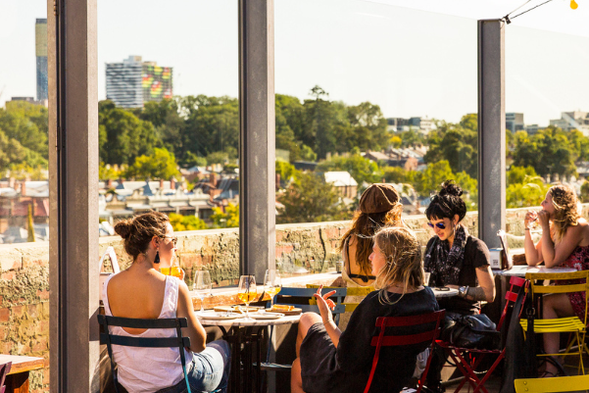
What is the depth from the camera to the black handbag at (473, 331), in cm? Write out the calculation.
Edges: (441, 332), (500, 335)
True size across the view ≈ 33.9 cm
Size in pixels = √((500 - 441)² + (335 - 332)²) = 59 px
Focal length ≈ 1080 px
Depth = focal length · true size / size in pixels = 1080 · 33.9 / 59 = 620.5 cm
